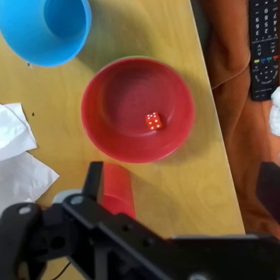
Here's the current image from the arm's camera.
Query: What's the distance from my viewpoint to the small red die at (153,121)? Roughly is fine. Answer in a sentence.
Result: Relative to the camera, the small red die at (153,121) sits at a depth of 34 cm.
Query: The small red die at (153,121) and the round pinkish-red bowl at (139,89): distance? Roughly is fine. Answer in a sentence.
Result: Measured point to point, the small red die at (153,121) and the round pinkish-red bowl at (139,89) are 4 cm apart.
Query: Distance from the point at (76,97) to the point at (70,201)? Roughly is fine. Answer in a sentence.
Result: From the point at (70,201) to the point at (76,97) it is 26 cm.
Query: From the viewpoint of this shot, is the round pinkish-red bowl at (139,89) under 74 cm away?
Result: yes
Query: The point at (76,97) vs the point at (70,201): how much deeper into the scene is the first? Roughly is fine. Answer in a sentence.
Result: Relative to the point at (70,201), the point at (76,97) is further back by 24 cm.
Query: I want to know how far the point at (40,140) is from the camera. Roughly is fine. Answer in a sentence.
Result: The distance between the lens and the point at (40,140) is 38 cm.
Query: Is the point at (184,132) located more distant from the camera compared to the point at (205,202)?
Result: no
